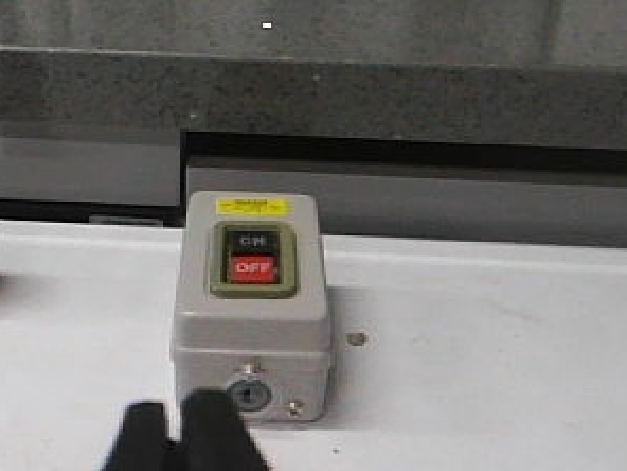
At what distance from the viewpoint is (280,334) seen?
0.381m

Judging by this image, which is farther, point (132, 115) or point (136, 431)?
point (132, 115)

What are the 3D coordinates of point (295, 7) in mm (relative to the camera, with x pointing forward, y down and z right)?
(569, -124, -10)

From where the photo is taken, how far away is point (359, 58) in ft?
1.629

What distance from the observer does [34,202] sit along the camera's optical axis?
0.538 meters

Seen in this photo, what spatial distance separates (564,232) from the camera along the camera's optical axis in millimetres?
550

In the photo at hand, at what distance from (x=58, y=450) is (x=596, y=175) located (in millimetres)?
300

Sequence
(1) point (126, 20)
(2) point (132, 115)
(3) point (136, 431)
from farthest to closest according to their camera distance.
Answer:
(1) point (126, 20), (2) point (132, 115), (3) point (136, 431)

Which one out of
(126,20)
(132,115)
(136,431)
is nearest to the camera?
(136,431)

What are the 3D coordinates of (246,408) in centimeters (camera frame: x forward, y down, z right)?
(39.5, 6.5, -2.5)

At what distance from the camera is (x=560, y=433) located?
415mm

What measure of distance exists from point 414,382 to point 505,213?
14.1 cm

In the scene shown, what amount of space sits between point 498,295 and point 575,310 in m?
0.033

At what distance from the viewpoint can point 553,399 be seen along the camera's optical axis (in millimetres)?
434

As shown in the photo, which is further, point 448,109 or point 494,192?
point 494,192

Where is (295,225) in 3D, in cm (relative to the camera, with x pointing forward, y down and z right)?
(43.5, -0.4, -0.7)

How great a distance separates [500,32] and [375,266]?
135 mm

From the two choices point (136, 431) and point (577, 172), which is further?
point (577, 172)

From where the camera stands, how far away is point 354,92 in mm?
495

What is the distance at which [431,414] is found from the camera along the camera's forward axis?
1.373ft

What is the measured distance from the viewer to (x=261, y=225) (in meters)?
0.431

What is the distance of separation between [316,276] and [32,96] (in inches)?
7.17

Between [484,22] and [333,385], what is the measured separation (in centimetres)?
22.7
